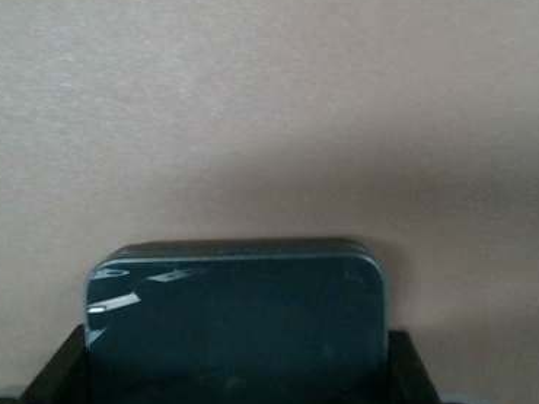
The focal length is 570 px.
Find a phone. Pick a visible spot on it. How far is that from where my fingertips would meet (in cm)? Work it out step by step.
Where the fingertips would meet: pixel (247, 350), depth ≈ 16.4 cm
Phone: pixel (238, 353), depth ≈ 13.5 cm
Ahead = object depth - fingertip depth = 13.5 - 16.4 = -2.9 cm
Right of the fingertips ≈ 0.0 cm
Down from the fingertips ≈ -1.0 cm
Distance = √(ahead² + right² + down²) = √((-2.9)² + 0.0² + (-1.0)²) = 3.1 cm
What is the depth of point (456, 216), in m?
0.151
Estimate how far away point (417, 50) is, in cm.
15.1
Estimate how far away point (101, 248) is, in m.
0.155
